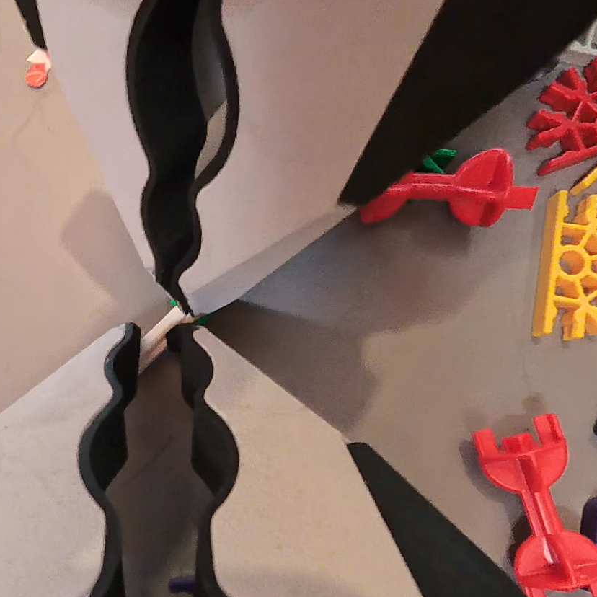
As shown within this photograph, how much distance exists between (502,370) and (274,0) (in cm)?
11.9

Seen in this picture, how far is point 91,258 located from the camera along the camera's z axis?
0.509 ft

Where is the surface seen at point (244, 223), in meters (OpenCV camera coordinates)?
(-0.011, -0.012, 0.104)

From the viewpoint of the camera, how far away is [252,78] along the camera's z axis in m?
0.084

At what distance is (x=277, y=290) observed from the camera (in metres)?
0.162

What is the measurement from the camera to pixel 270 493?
0.083 meters

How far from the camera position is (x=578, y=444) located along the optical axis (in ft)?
0.541

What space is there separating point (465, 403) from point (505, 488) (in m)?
0.023

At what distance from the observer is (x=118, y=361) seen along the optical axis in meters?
0.112

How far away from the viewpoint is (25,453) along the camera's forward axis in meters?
0.082

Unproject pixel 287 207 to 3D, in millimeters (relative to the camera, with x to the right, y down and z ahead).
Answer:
(-3, -13, 97)

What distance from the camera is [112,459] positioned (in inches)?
3.88

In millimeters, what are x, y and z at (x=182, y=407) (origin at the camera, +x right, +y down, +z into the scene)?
(-32, 30, 149)

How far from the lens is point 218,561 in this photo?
7.0 centimetres
